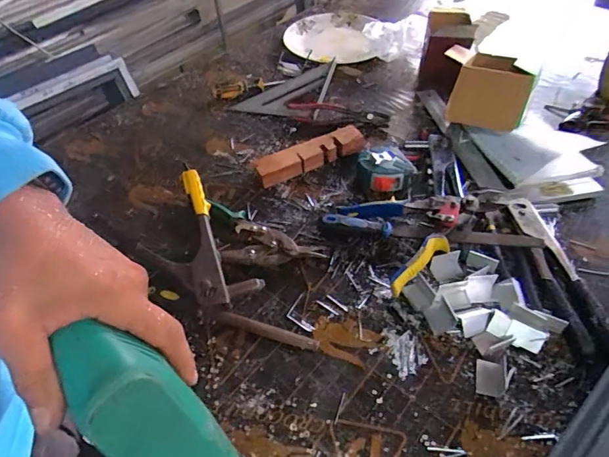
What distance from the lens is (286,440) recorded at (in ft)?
1.477

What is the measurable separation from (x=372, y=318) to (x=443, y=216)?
0.176 m

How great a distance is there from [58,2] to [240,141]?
1.019 meters

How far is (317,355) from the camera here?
1.678 ft

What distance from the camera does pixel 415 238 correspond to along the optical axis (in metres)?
0.609

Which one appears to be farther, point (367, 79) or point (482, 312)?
point (367, 79)

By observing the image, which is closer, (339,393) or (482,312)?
(339,393)

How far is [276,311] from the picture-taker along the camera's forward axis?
21.85 inches

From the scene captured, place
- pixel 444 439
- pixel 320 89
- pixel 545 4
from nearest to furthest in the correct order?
pixel 444 439 → pixel 320 89 → pixel 545 4

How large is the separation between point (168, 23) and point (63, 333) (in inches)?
68.48

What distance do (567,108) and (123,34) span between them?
1492mm

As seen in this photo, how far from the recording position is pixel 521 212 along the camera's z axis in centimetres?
61.9

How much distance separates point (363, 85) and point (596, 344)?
63.8 centimetres

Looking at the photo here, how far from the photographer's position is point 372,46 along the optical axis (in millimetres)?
995

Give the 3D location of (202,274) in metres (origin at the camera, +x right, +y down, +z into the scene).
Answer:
(-0.129, 0.059, 0.546)

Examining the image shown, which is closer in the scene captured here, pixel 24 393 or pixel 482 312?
pixel 24 393

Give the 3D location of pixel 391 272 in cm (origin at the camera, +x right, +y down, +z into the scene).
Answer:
(11.9, 6.0, 59.3)

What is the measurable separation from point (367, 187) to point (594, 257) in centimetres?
33.3

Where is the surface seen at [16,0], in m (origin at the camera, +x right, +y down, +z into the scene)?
(-0.849, -0.670, 1.269)

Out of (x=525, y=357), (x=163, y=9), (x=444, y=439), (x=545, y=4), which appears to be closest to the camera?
(x=444, y=439)

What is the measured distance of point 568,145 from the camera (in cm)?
67.8

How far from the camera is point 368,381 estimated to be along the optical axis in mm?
492

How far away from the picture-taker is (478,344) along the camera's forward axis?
1.684 ft
